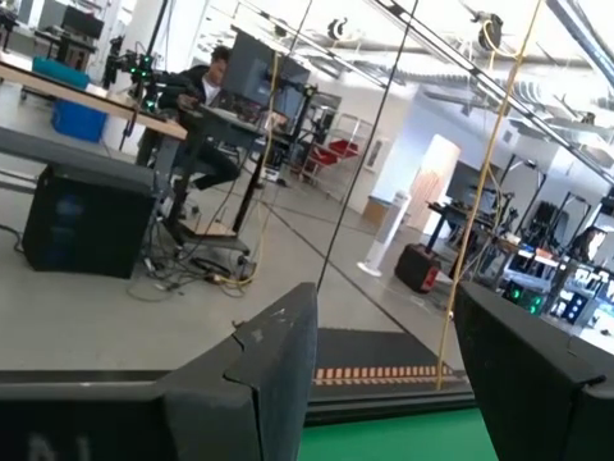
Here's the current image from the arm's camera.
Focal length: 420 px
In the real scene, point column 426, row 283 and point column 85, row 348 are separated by 3.2 m, point to point.
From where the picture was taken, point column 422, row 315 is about 3.6 m away.
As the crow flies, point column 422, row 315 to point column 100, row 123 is 3.7 m.
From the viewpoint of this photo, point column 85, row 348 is 1.7 m away.
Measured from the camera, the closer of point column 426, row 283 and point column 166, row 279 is point column 166, row 279.
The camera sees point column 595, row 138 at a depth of 4.7 m.
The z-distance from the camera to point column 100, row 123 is 4.4 m.
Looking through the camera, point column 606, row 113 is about 4.1 m away.
